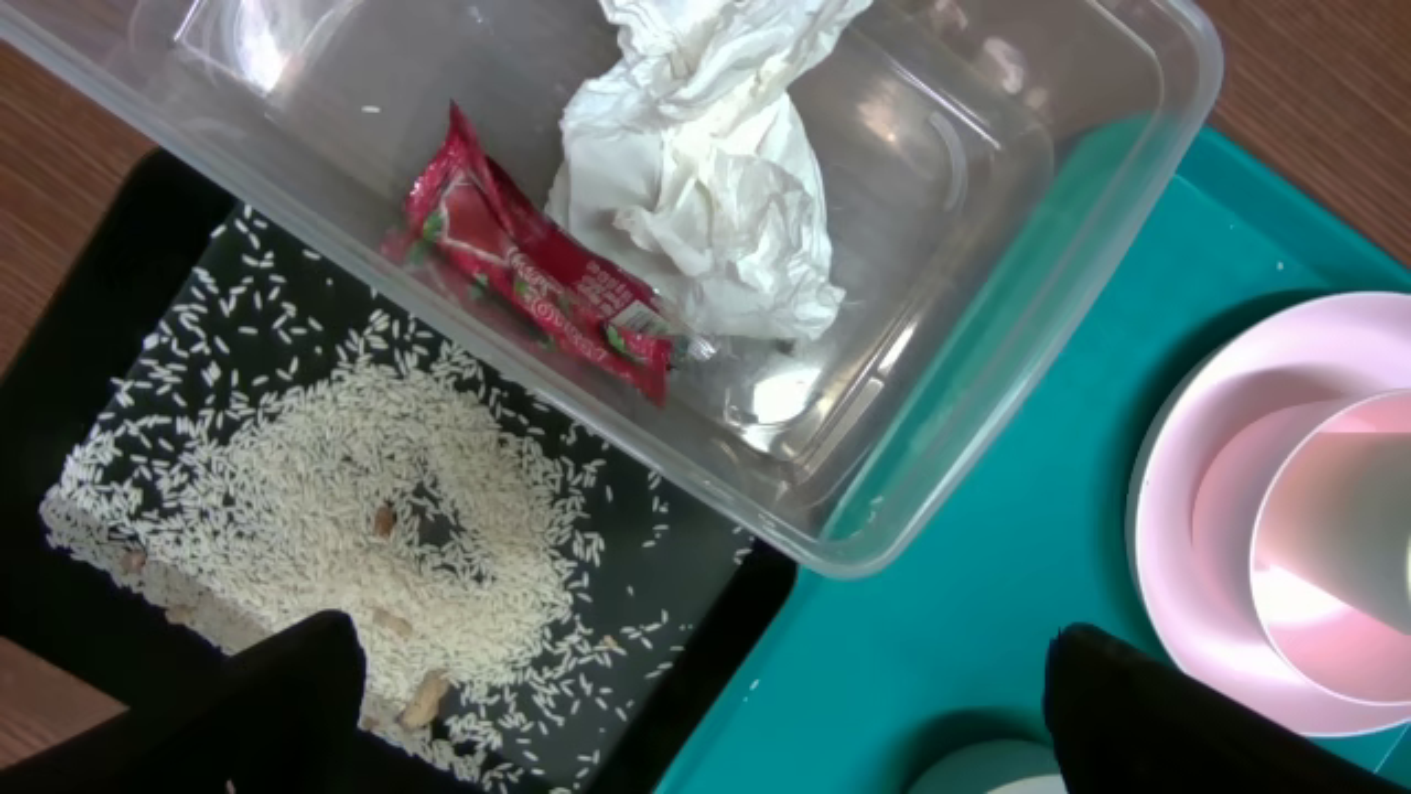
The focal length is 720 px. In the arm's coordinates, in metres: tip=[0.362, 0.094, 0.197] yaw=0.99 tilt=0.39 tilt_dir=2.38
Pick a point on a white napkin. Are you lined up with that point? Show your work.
White napkin: at (688, 186)
Spot straight below the gripper: (677, 493)
Error right in the image ≈ 0.006 m
Error up in the image ≈ 0.097 m
Image right, in the arm's axes = (cos(yaw), sin(yaw)) = (cos(0.99), sin(0.99)) = (0.549, 0.836)
Image up, in the arm's axes = (-sin(yaw), cos(yaw)) = (-0.836, 0.549)
Move = error right · image right + error up · image up = 0.006 · (0.549, 0.836) + 0.097 · (-0.836, 0.549) = (-0.078, 0.058) m
Goal = tip + move = (0.362, 0.094) + (-0.078, 0.058) = (0.284, 0.152) m
Distance to move = √((-0.078)² + 0.058²) = 0.097 m
Lined up (within 0.02 m)? 0.097 ≥ 0.02, so no
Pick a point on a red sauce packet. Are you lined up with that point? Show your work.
Red sauce packet: at (472, 217)
Spot straight below the gripper: (677, 493)
Error right in the image ≈ -0.072 m
Error up in the image ≈ 0.086 m
Image right, in the arm's axes = (cos(yaw), sin(yaw)) = (cos(0.99), sin(0.99)) = (0.549, 0.836)
Image up, in the arm's axes = (-sin(yaw), cos(yaw)) = (-0.836, 0.549)
Move = error right · image right + error up · image up = -0.072 · (0.549, 0.836) + 0.086 · (-0.836, 0.549) = (-0.111, -0.013) m
Goal = tip + move = (0.362, 0.094) + (-0.111, -0.013) = (0.251, 0.081) m
Distance to move = √((-0.111)² + (-0.013)²) = 0.112 m
Lined up (within 0.02 m)? 0.112 ≥ 0.02, so no
